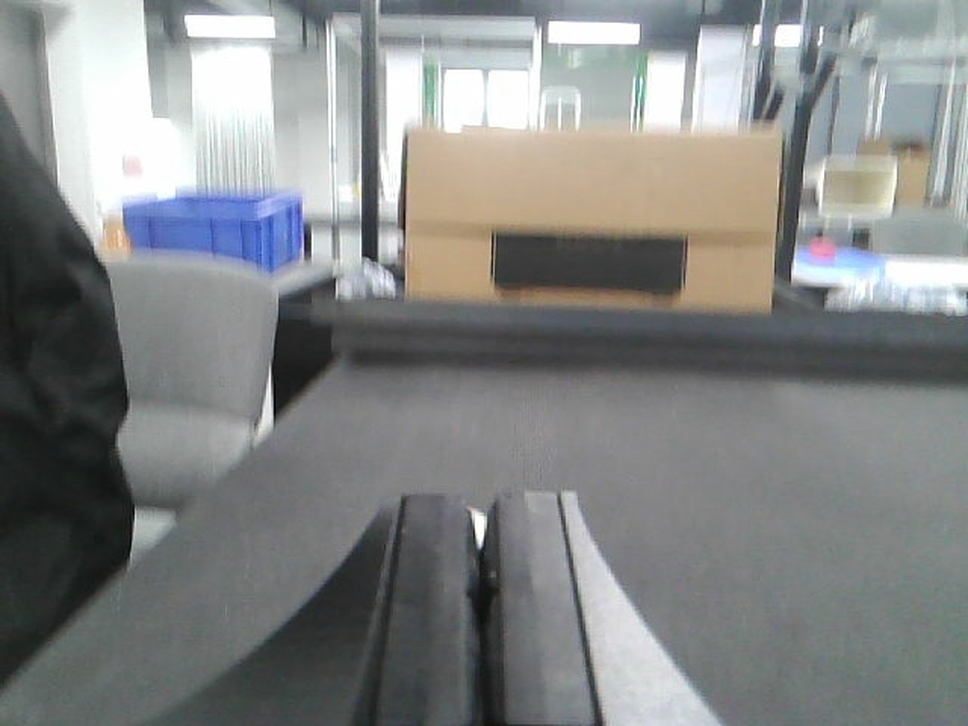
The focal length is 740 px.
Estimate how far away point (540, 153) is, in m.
0.917
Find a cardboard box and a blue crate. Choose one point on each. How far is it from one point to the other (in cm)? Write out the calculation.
Cardboard box: at (620, 218), depth ≈ 92.1 cm
Blue crate: at (263, 241), depth ≈ 159.3 cm
Gap across the image ≈ 62.4 cm
Depth gap = 159.3 − 92.1 = 67.2 cm
Total distance = √(gap across the image² + depth gap²) = √(62.4² + 67.2²) = 91.7 cm
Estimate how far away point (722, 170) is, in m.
0.906
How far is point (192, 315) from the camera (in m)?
1.203
